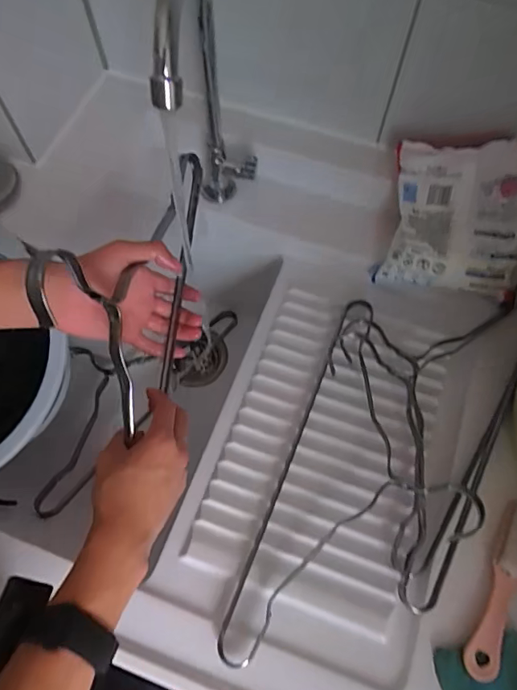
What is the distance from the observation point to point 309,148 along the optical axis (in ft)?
1.958

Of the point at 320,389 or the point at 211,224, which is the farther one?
the point at 211,224

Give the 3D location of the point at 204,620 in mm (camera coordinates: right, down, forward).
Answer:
(-50, 255, 420)

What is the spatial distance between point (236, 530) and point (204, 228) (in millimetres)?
383

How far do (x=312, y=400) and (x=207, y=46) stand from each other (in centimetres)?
38.3

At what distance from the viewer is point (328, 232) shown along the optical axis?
61.0cm

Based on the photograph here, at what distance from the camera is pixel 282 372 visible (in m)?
0.542

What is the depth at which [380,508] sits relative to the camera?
47.0 centimetres

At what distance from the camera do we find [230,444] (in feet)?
1.645

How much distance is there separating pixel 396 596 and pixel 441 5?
0.556 m

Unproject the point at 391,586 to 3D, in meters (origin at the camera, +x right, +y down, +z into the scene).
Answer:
(0.129, 0.233, 0.436)

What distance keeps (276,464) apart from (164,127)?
0.451 meters

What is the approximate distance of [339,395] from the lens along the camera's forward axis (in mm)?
527

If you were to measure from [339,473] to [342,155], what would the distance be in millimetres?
390

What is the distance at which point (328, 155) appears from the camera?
0.596 meters

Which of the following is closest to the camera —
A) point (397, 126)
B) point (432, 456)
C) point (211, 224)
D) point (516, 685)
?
point (516, 685)

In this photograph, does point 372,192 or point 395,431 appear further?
point 372,192

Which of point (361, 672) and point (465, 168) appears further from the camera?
point (465, 168)

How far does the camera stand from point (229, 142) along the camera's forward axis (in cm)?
60.2

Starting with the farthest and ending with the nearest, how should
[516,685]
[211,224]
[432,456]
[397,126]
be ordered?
[211,224] > [397,126] > [432,456] > [516,685]

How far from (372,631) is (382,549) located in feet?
0.239

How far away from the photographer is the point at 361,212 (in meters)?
0.604

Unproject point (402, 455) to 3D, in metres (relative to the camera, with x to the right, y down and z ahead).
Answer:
(0.156, 0.119, 0.495)
